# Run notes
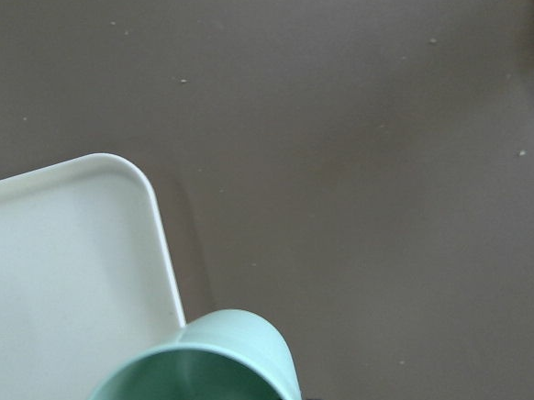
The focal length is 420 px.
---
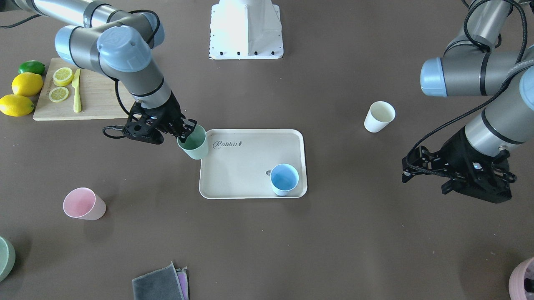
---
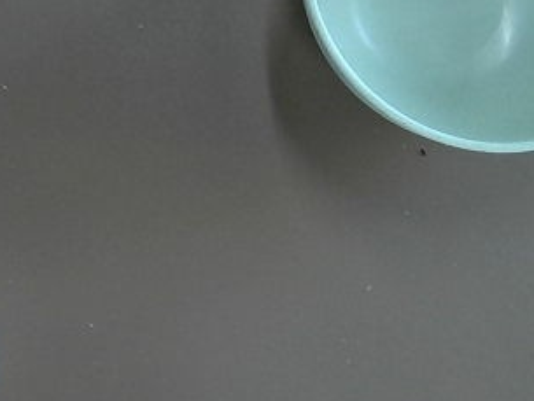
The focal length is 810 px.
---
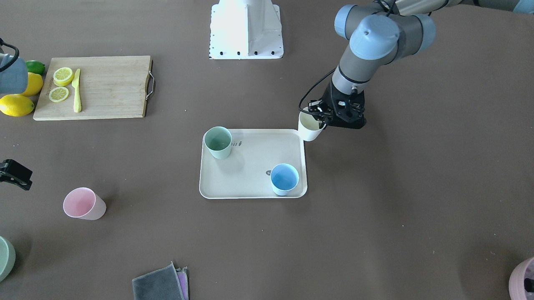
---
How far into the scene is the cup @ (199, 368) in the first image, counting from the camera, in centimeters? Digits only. 22.4
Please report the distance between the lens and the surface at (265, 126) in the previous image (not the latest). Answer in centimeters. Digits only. 32.5
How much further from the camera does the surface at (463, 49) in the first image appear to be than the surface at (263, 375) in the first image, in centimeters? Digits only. 3.8
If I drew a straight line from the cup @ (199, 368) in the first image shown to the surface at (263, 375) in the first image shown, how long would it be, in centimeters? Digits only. 4.3
